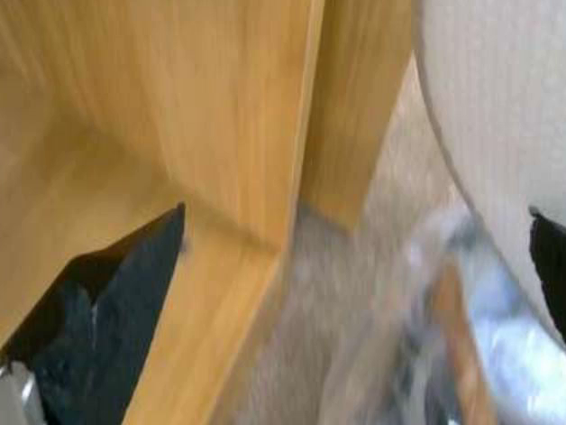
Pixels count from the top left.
The distance between the lens and the surface at x=424, y=207 is 0.511 meters.
The depth gap between the surface at x=246, y=131 and the farther surface at x=251, y=371 is 0.132 meters.
Of the surface at x=211, y=354 and the surface at x=102, y=291, the one sitting further away is the surface at x=211, y=354.
